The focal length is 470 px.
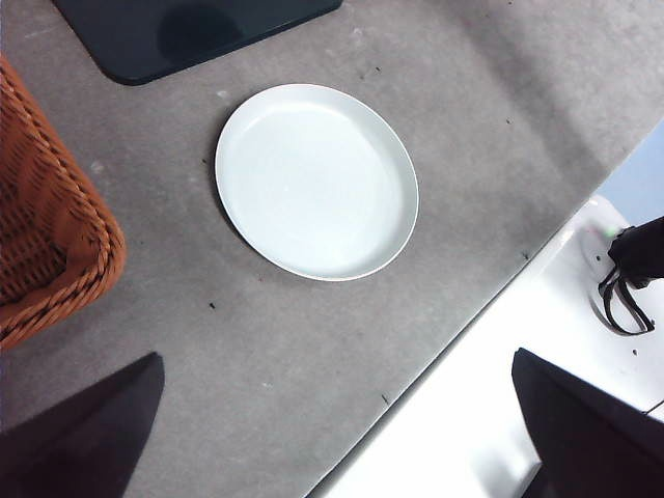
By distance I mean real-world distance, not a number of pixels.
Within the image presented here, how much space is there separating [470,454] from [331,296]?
0.18m

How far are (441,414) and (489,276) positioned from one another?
145 millimetres

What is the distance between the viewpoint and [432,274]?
44.4 cm

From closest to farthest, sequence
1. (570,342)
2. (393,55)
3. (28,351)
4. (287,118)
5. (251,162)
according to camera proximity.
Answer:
1. (28,351)
2. (251,162)
3. (287,118)
4. (570,342)
5. (393,55)

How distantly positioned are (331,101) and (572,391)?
1.306 feet

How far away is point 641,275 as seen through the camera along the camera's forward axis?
51.3cm

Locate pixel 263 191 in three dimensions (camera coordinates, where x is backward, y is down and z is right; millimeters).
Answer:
(-403, -50, -66)

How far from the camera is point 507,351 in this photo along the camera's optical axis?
447 mm

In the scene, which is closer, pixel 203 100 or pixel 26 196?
pixel 26 196

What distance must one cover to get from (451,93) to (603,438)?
1.630 feet

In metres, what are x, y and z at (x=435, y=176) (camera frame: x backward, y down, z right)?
(-0.484, -0.075, 0.098)

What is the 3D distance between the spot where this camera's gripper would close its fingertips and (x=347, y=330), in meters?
0.28

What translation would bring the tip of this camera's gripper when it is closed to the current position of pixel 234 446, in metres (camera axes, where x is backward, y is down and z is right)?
(-0.215, 0.111, -0.076)

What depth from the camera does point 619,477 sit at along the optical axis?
82 mm

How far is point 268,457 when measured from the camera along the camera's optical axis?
34.4 cm

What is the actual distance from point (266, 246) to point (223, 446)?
0.15m

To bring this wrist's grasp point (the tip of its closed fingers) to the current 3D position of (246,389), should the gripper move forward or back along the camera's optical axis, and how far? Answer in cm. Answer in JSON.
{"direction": "forward", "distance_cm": 22.9}

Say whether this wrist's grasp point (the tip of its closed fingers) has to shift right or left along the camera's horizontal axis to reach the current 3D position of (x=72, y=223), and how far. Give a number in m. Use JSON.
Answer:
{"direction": "left", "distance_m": 0.171}

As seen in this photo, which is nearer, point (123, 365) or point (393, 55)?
point (123, 365)

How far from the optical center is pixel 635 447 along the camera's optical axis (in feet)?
0.25

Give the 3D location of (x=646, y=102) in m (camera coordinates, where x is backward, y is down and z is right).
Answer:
(-0.664, -0.207, 0.432)

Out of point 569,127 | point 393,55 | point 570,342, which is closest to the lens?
point 570,342

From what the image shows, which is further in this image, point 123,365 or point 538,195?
point 538,195

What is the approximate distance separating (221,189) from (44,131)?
126 millimetres

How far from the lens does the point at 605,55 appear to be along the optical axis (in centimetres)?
66.3

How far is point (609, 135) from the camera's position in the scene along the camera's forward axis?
610mm

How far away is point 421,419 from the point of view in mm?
395
